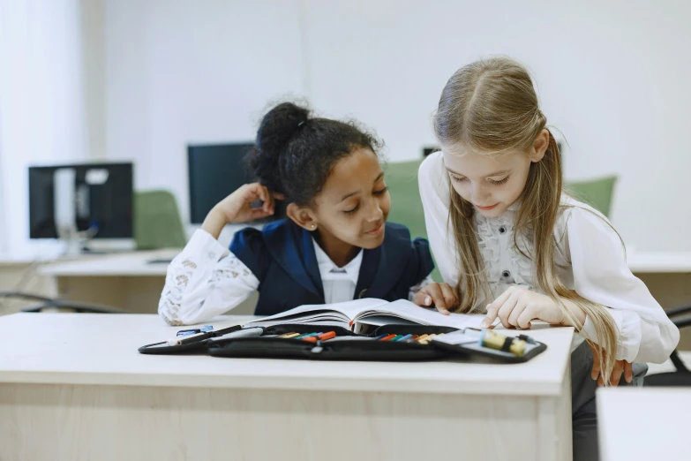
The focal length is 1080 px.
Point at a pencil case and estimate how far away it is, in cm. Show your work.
Pixel: (340, 344)
Opposite edges: (142, 348), (544, 348)
Apparent size = 544 - 142 = 402 px
Actual size ≈ 45.6 cm
Depth = focal length × actual size / apparent size = 1080 × 45.6 / 402 = 122.5 cm
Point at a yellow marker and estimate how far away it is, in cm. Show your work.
Pixel: (501, 341)
Opposite edges: (480, 336), (525, 348)
Apparent size = √((525 - 480)² + (348 - 336)²) = 47 px
Actual size ≈ 5.0 cm
Depth = focal length × actual size / apparent size = 1080 × 5.0 / 47 = 114.9 cm
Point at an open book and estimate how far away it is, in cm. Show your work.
Pixel: (368, 316)
Opposite edges: (246, 323), (483, 316)
Apparent size = √((483 - 246)² + (323 - 316)²) = 237 px
Actual size ≈ 30.2 cm
Depth = focal length × actual size / apparent size = 1080 × 30.2 / 237 = 137.6 cm
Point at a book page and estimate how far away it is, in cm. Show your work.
Pixel: (322, 313)
Opposite edges: (244, 324), (387, 303)
Apparent size = √((387 - 244)² + (324 - 303)²) = 145 px
Actual size ≈ 18.7 cm
Depth = focal length × actual size / apparent size = 1080 × 18.7 / 145 = 139.3 cm
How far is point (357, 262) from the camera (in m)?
1.683
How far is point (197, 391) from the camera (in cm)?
118.7
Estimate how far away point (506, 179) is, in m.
1.405
